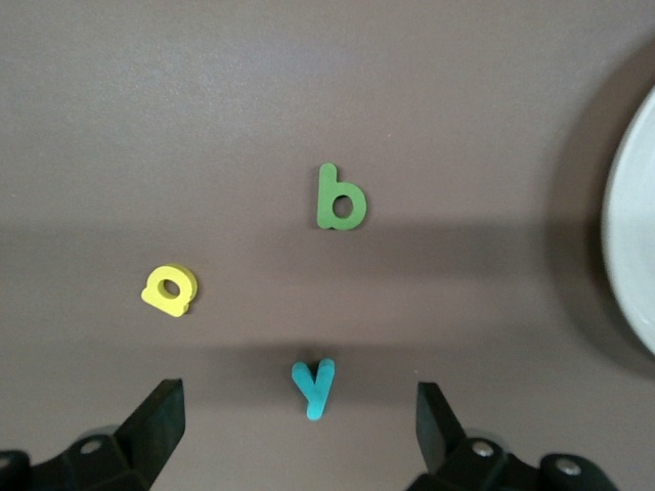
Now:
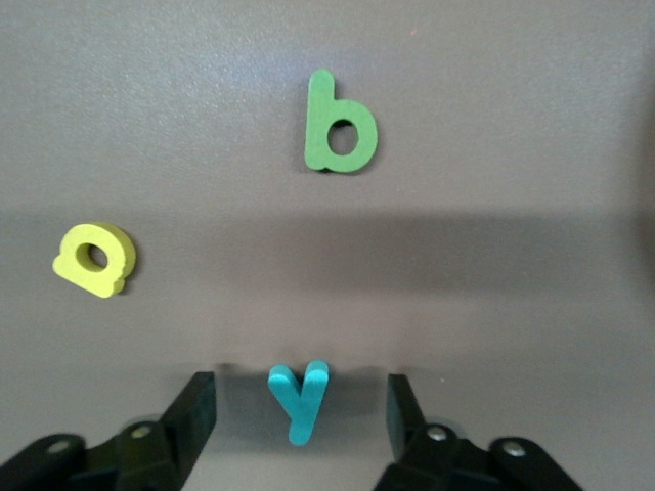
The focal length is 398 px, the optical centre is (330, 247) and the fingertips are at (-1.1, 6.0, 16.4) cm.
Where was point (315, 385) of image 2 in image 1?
[326, 376]
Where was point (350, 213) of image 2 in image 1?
[349, 256]
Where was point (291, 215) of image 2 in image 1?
[307, 257]
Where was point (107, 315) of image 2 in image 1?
[179, 328]
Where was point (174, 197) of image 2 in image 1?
[224, 246]
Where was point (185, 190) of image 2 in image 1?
[232, 241]
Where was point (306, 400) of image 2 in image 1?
[319, 387]
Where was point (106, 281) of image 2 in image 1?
[179, 305]
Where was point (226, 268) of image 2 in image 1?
[261, 295]
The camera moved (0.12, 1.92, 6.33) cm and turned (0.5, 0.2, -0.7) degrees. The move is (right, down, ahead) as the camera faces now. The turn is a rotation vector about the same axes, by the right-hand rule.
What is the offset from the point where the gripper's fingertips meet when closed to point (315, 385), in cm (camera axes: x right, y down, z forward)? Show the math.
Same point in image 1: (326, 376)
Lens distortion: small
Corrected for the turn = (326, 376) rotated by (-0.5, -0.2, 0.7) degrees = (323, 380)
Shift in x = 323 − 315 = 8 px, too small to triangulate
Estimated depth ≈ 15.2 cm
Right of the camera = (x − centre x) × depth / focal length = (315 − 330) × 15.2 / 398 = -0.6 cm
Down from the camera = (y − centre y) × depth / focal length = (385 − 247) × 15.2 / 398 = 5.3 cm
Offset = (right, down, depth) − fingertips = (-0.6, 5.3, 15.2) − (-1.1, 6.0, 16.4) = (0.5, -0.7, -1.2) cm
If I closed now, would that point be between the fingertips? yes
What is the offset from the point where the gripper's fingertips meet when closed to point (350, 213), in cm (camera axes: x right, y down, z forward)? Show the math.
Same point in image 1: (349, 256)
Lens distortion: small
Corrected for the turn = (349, 256) rotated by (-0.5, -0.2, 0.7) degrees = (347, 260)
Shift in y = 260 − 213 = 47 px
Pixels from centre = 260 − 247 = 13 px
Depth = (focal length × move down − pixels from centre × move ahead) / shift = (398 × 1.92 − 13 × 6.33) / 47 = (764.16 − 82.29) / 47 = 681.87 / 47 = 14.5 cm
Right of the camera = (x − centre x) × depth / focal length = (350 − 330) × 14.5 / 398 = 0.7 cm
Down from the camera = (y − centre y) × depth / focal length = (213 − 247) × 14.5 / 398 = -1.2 cm
Offset = (right, down, depth) − fingertips = (0.7, -1.2, 14.5) − (-1.1, 6.0, 16.4) = (1.8, -7.2, -1.9) cm
If I closed now, would that point be between the fingertips? no
